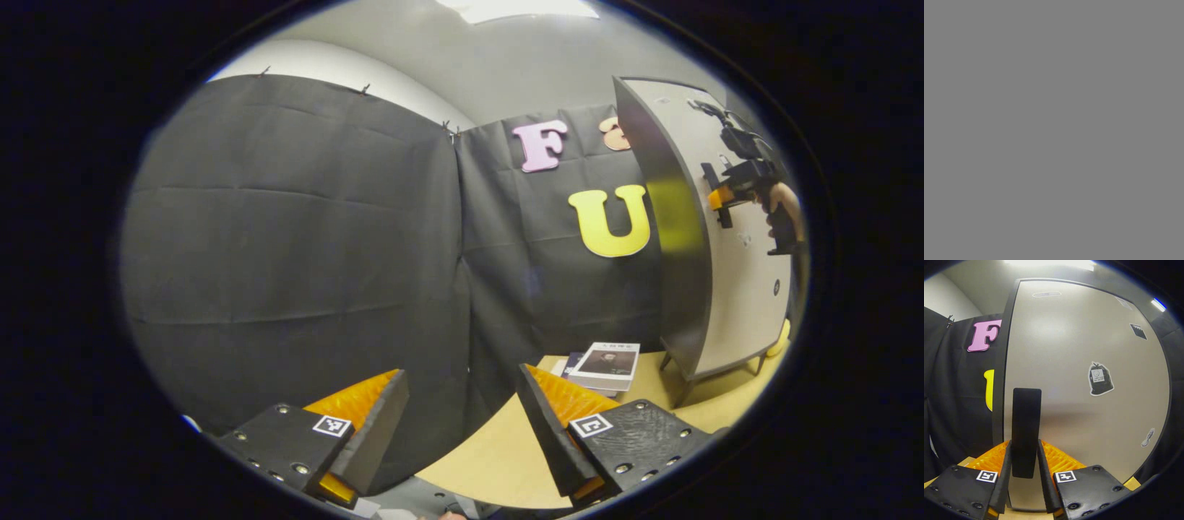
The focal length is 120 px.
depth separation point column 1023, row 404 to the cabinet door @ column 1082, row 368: 48 mm
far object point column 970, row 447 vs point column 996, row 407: point column 970, row 447
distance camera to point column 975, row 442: 604 mm
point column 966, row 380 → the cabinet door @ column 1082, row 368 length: 829 mm
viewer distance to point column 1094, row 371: 163 mm
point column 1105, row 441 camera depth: 161 mm
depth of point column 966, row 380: 655 mm
